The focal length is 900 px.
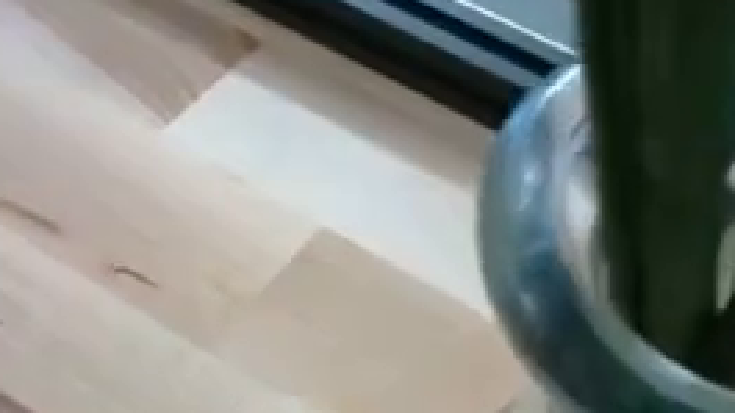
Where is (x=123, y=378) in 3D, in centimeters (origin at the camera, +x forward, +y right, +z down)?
(20.7, -5.3, 3.8)

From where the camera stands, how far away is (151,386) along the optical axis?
206 millimetres

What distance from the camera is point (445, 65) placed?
251 mm

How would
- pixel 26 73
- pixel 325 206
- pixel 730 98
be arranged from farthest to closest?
pixel 26 73 > pixel 325 206 > pixel 730 98

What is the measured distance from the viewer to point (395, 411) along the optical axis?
0.650 feet

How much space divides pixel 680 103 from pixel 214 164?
0.193 m

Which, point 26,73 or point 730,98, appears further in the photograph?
point 26,73

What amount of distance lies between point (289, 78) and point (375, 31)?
0.027 m

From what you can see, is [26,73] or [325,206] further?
[26,73]

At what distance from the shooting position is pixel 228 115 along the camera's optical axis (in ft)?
0.842

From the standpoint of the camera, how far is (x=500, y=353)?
0.206 meters

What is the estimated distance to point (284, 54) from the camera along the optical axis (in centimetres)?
27.1

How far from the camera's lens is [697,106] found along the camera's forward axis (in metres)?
0.062

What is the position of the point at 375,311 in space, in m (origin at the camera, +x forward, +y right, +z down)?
(0.215, 0.003, 0.025)

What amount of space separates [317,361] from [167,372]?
0.033m

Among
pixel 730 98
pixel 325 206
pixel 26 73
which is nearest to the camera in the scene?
pixel 730 98

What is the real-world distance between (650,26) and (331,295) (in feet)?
0.538

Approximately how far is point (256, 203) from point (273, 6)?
0.235 ft

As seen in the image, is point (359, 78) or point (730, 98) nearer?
point (730, 98)

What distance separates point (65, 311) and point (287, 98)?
3.26 inches

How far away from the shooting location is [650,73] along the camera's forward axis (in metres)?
0.062

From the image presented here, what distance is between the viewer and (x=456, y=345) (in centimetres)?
20.8

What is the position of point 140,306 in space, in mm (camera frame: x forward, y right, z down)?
(219, -52, 24)
